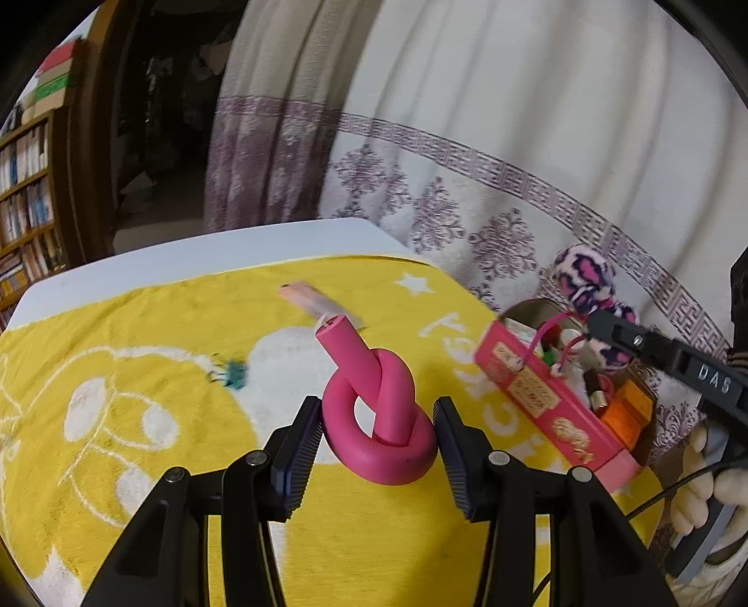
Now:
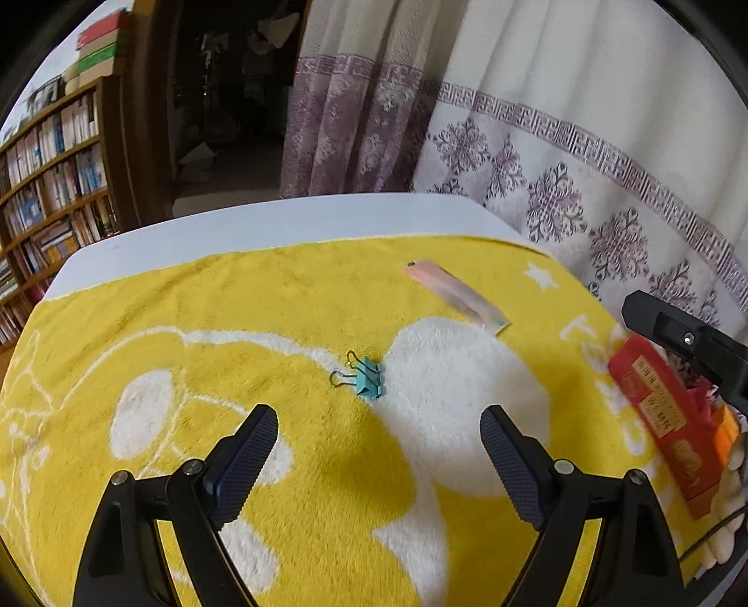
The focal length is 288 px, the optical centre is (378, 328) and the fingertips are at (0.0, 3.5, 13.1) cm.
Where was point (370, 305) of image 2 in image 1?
[245, 321]
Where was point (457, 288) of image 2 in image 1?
[319, 302]
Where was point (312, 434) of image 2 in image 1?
[192, 414]
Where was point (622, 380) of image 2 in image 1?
[487, 368]
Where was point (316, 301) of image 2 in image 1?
[207, 321]
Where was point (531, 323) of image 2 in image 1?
[391, 325]
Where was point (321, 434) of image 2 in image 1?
[197, 414]
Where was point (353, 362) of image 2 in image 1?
[221, 364]
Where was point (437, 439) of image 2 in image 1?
[284, 418]
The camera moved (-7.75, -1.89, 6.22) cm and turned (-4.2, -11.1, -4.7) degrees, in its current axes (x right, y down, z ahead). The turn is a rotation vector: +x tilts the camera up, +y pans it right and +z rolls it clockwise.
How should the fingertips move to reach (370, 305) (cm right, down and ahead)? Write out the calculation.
Match in image 1: (245, 321)
Lens distortion: too large to triangulate
Depth ≈ 24.9 cm
Right of the camera = (x - centre x) * depth / focal length = (370 - 378) * 24.9 / 288 = -0.7 cm
Down from the camera = (y - centre y) * depth / focal length = (305 - 328) * 24.9 / 288 = -2.0 cm
From the fingertips = (right, down, depth) - fingertips = (-0.7, -2.0, 24.9) - (0.0, 3.5, 13.1) = (-0.7, -5.5, 11.8) cm
Between the fingers? no
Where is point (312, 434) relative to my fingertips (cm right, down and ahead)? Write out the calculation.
Match in image 1: (192, 414)
Lens distortion: too large to triangulate
Depth ≈ 16.2 cm
Right of the camera ≈ -3.9 cm
Down from the camera ≈ 6.4 cm
From the fingertips = (right, down, depth) - fingertips = (-3.9, 6.4, 16.2) - (0.0, 3.5, 13.1) = (-3.9, 2.9, 3.1) cm
Between the fingers? no
